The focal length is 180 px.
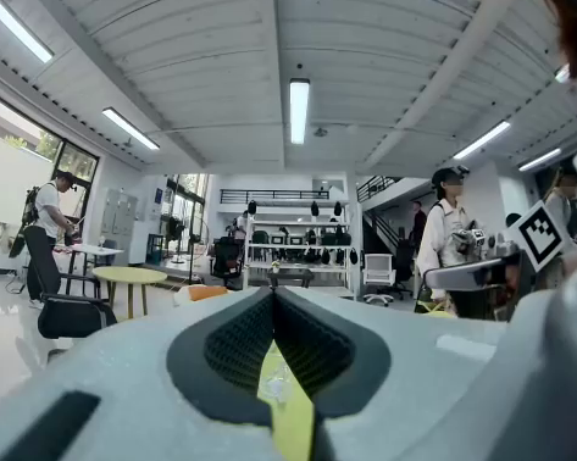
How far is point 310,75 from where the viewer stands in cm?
163.3

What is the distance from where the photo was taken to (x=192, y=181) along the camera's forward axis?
4.358 meters

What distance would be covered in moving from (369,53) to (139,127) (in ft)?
11.956

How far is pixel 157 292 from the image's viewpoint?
2836 mm

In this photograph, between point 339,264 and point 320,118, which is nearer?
point 320,118

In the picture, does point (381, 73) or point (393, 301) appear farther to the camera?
point (393, 301)

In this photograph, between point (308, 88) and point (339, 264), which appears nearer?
point (308, 88)

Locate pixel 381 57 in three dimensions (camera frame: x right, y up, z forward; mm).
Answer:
(1037, 1745, 1323)

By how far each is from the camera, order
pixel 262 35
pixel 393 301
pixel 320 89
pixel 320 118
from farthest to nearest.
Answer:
1. pixel 393 301
2. pixel 320 118
3. pixel 320 89
4. pixel 262 35

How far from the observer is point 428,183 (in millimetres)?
4355

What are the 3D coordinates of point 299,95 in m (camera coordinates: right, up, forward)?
(0.137, 1.361, 1.569)

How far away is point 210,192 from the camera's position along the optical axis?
438.4 cm

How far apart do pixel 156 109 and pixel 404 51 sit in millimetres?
3313

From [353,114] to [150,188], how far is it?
15.546ft

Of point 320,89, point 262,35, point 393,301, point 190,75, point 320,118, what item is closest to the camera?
point 262,35

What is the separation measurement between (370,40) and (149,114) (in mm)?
2959

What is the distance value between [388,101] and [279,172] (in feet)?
8.458

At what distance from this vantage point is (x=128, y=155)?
3072mm

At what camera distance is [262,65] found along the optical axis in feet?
4.823

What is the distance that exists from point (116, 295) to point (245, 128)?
3384mm

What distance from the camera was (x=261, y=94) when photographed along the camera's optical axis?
6.295 ft

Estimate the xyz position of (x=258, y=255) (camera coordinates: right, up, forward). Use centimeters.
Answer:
(-61.0, -51.5, 372.4)

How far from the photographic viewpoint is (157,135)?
101.64 inches
